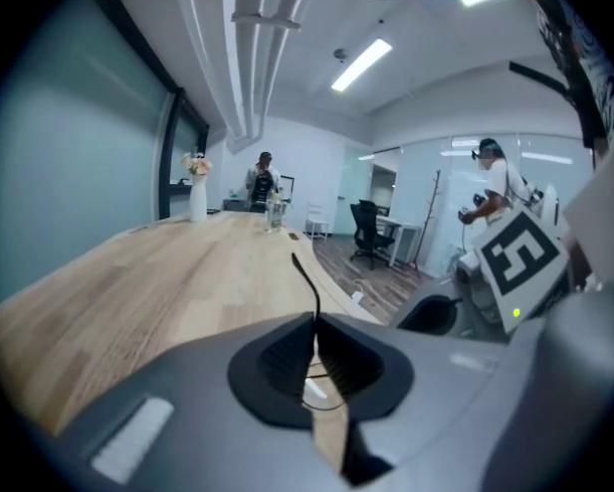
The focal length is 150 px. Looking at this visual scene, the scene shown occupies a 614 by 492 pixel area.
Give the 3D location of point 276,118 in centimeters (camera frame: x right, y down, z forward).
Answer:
(-71.6, -290.2, 282.1)

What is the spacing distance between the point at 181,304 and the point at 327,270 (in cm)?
224.3

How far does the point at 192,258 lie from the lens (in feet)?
1.140

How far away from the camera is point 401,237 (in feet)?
10.239

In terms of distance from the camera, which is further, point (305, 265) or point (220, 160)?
point (220, 160)

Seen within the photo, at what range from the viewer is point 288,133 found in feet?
10.004

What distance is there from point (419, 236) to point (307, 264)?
3402 millimetres

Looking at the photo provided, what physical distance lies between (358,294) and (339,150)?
3.681 metres

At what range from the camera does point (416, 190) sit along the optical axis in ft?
9.210

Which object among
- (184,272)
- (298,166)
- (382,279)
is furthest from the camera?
(298,166)

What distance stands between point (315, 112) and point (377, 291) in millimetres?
4177

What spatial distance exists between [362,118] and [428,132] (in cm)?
205.5

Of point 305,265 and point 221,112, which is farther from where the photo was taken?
point 221,112

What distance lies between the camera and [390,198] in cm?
377.9

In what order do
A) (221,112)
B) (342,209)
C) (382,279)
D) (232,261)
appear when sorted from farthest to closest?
(342,209) → (382,279) → (221,112) → (232,261)

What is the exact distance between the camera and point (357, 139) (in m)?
3.646

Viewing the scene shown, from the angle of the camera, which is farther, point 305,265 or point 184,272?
point 305,265

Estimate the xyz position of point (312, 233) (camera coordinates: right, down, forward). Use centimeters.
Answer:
(13.4, -32.2, 402.8)

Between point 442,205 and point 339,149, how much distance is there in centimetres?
287.0

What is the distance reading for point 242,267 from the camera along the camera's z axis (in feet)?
1.146

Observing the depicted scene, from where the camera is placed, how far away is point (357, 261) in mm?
2891

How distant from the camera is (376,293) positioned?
1.848 meters

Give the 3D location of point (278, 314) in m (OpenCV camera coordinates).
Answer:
(-0.044, 0.105, 0.223)
